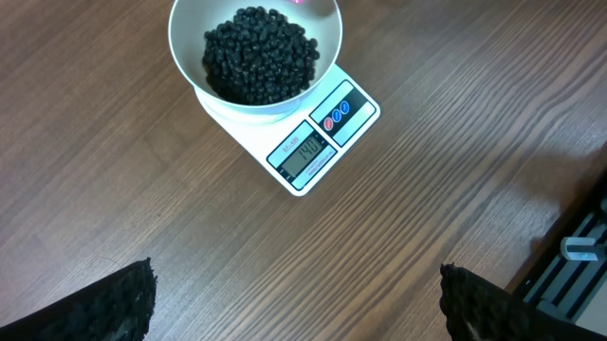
1. Please report the distance between the lens and point (367, 323). [centimeters] Tell me briefly.
Approximately 35 centimetres.
2. From the viewpoint of this shot, is point (200, 283) under 50 centimetres away?
Yes.
3. what is distance of point (586, 320) to the camera
[centimeters] Tell me briefly.
36 centimetres from the camera.
4. What's the z-distance of point (436, 318) from the camera? [centimeters] Tell me briefly.
Depth: 35 centimetres.
5. Point (374, 134) is how far from the camera? [centimeters] Tell me briefly.
I'd say 39 centimetres.
6. How do point (422, 78) and point (321, 315) compare, which is closer to the camera? Tell me briefly.
Point (321, 315) is nearer.
